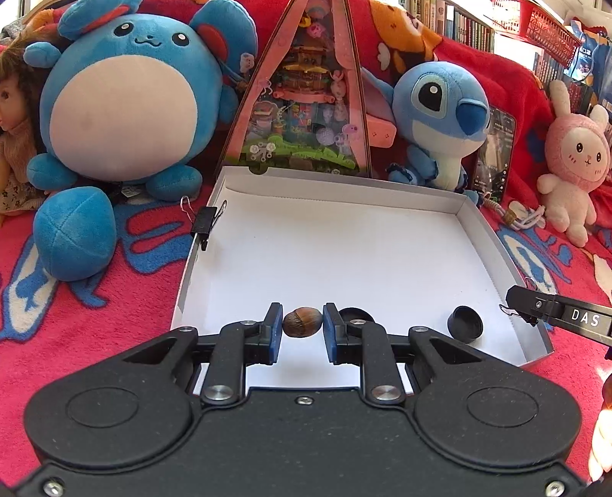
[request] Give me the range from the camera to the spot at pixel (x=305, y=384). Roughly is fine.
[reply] 167 millimeters
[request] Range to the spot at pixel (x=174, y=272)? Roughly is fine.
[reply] 214 millimeters
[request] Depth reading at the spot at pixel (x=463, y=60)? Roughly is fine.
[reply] 336 millimeters
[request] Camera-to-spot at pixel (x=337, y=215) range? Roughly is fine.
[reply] 299 millimeters
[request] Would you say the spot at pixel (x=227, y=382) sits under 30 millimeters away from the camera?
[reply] No
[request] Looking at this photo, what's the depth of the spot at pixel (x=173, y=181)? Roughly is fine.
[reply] 267 millimeters
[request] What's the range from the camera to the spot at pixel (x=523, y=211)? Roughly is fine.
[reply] 397 millimeters
